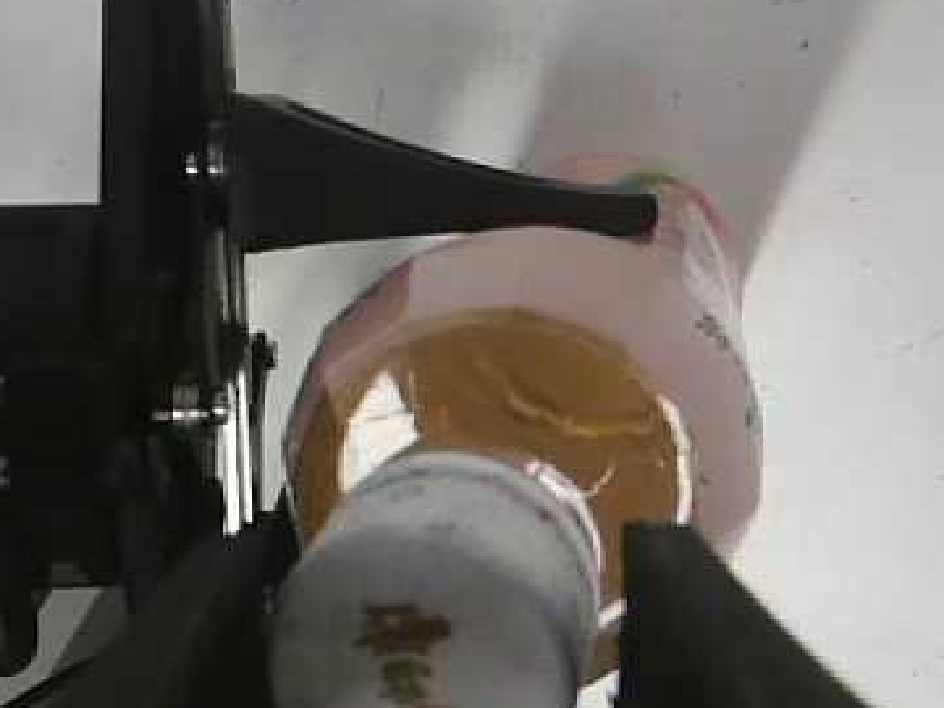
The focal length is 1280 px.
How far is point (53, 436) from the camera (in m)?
0.187
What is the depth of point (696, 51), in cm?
30.9
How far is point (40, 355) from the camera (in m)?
0.188
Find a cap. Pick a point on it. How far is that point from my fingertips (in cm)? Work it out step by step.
Where the fingertips would meet: at (445, 625), depth ≈ 12.1 cm
Cap: at (428, 654), depth ≈ 11.2 cm
Forward = object depth - fingertip depth = 11.2 - 12.1 = -0.9 cm
Right of the fingertips ≈ -0.1 cm
Down from the fingertips ≈ 0.1 cm
Straight-line distance = sqrt(forward^2 + right^2 + down^2) = sqrt((-0.9)^2 + (-0.1)^2 + 0.1^2) = 0.9 cm
